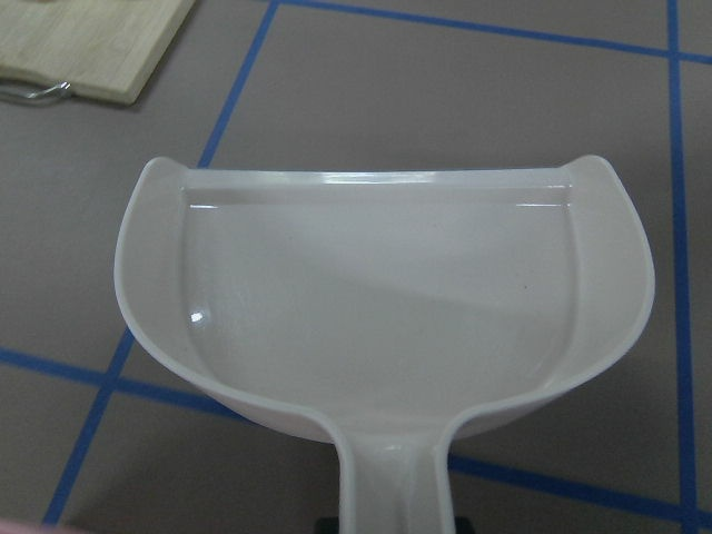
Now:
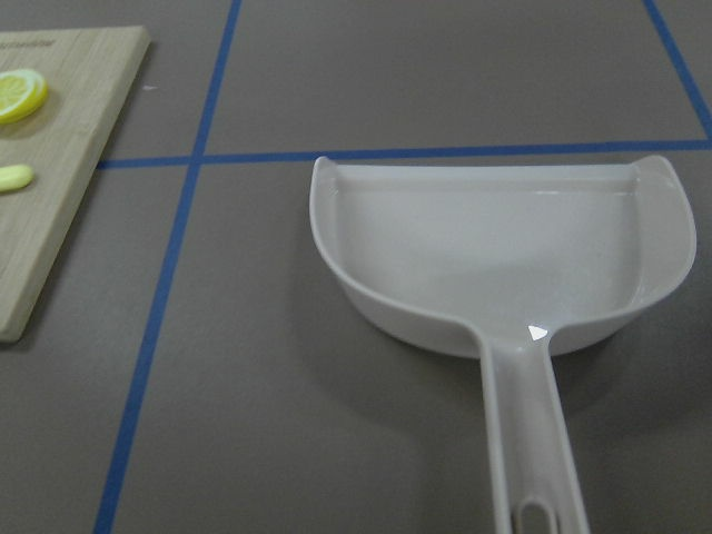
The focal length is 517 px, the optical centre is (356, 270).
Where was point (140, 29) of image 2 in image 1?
out of view
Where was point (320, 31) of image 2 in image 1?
out of view
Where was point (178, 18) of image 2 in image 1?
out of view
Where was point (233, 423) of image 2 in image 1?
hidden
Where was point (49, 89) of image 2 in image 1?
out of view
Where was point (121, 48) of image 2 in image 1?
out of view
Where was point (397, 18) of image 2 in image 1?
out of view
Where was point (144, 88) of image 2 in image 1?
out of view
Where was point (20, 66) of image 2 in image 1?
out of view
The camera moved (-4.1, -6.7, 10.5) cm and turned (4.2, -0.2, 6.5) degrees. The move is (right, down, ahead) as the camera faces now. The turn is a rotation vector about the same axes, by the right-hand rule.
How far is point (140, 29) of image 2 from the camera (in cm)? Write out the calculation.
In image 1: out of view, so can't triangulate
Estimated depth ~ 46.9 cm
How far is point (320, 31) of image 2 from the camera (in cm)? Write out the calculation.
In image 1: out of view, so can't triangulate
Estimated depth ~ 47.6 cm
